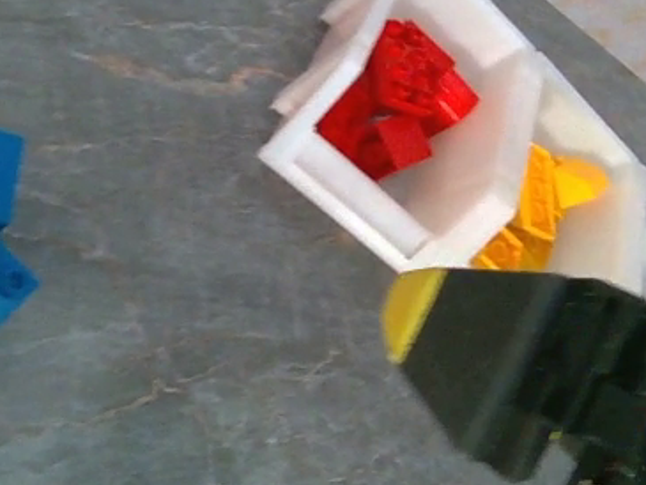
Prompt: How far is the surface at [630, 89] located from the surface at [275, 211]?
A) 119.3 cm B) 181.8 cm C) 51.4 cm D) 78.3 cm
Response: C

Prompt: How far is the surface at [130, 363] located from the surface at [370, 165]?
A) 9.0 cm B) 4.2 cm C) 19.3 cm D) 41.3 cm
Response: C

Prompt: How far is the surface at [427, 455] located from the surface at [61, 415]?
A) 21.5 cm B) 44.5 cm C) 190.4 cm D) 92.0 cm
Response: A

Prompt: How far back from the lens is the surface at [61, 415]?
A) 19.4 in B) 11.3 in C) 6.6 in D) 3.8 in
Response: B

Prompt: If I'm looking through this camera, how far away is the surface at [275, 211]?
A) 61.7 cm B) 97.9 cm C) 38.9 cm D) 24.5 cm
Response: C

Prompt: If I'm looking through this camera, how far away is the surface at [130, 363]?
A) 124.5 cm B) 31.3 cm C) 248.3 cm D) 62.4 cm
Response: B

